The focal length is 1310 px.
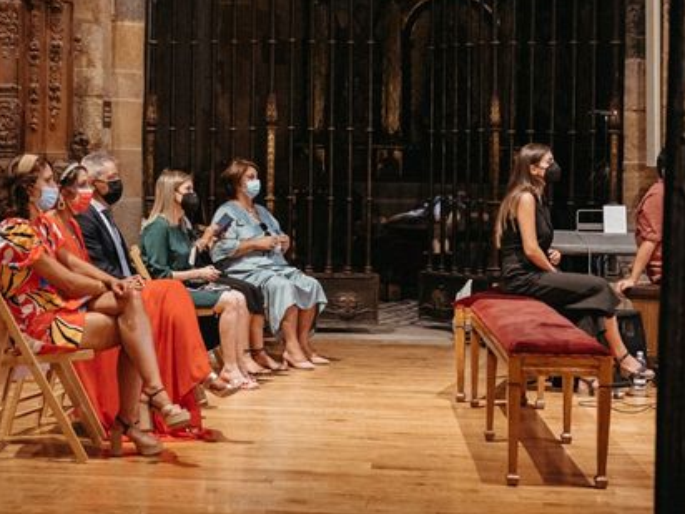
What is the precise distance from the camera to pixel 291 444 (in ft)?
18.9

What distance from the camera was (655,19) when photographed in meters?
7.39

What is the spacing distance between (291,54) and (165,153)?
227 centimetres

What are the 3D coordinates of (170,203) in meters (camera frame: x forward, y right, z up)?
(7.35, -0.97, 0.30)

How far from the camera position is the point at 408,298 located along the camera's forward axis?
1289cm

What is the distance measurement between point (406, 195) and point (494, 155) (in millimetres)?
3549

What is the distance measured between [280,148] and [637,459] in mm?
7879

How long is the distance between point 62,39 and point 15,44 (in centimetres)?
35

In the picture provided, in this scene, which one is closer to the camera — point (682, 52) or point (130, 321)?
point (682, 52)

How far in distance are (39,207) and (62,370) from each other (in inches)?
28.0

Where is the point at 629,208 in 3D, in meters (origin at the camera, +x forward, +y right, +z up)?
(9.82, 2.13, 0.36)

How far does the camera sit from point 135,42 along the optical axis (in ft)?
33.3

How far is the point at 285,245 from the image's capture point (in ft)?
26.3

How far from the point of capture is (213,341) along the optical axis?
7.55 m

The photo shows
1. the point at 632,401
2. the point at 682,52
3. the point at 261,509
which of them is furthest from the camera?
the point at 632,401

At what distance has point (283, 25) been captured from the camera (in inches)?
541

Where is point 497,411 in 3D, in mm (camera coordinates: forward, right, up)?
(6770, 794, -790)

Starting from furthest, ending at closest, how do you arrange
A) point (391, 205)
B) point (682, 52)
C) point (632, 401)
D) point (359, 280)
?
1. point (391, 205)
2. point (359, 280)
3. point (632, 401)
4. point (682, 52)

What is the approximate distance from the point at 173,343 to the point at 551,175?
2.19 m

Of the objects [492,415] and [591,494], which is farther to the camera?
[492,415]

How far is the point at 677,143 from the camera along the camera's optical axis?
2.29 m

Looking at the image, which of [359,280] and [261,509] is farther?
[359,280]

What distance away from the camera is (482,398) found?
7.13 metres
